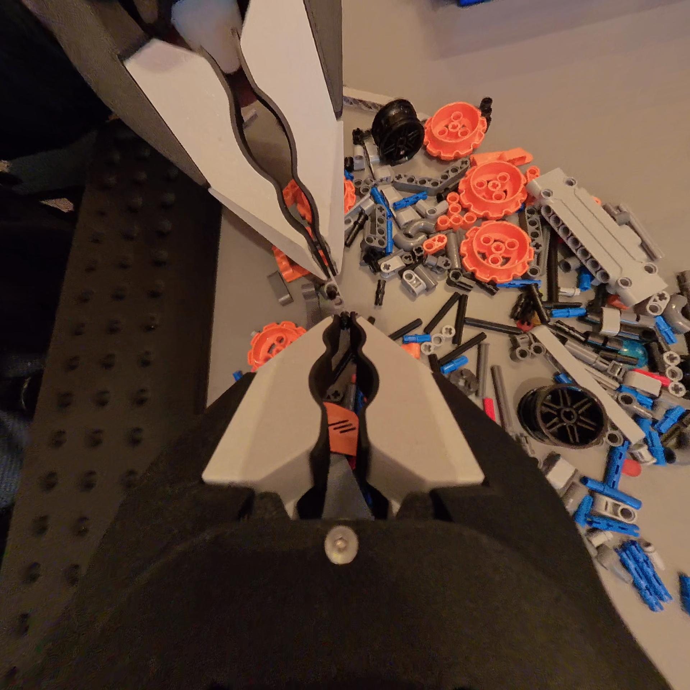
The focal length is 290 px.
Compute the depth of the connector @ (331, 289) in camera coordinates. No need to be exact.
Roughly 16 cm.

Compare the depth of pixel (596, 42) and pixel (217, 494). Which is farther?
Pixel (596, 42), I'd say.

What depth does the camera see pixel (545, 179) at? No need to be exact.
Around 17 cm.

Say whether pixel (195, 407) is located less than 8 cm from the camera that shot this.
no

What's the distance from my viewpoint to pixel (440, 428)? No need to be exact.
Around 8 cm.

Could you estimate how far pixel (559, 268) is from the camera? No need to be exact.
It's about 17 cm away.

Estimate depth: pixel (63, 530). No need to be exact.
Roughly 15 cm from the viewpoint.

